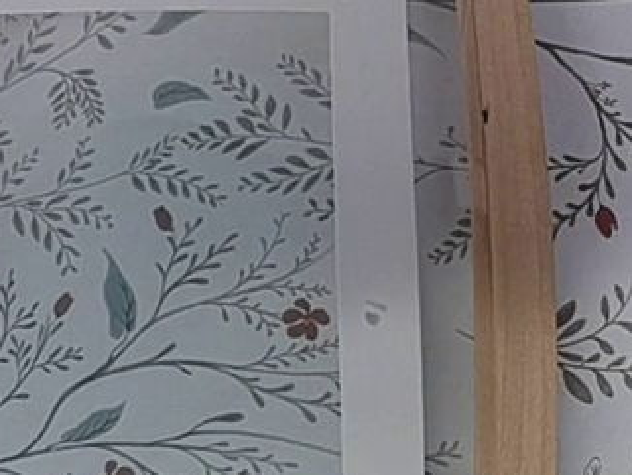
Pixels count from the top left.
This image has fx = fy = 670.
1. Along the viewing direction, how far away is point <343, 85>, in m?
0.222 metres
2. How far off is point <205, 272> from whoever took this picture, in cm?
23.1 centimetres
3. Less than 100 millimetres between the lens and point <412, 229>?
Nope
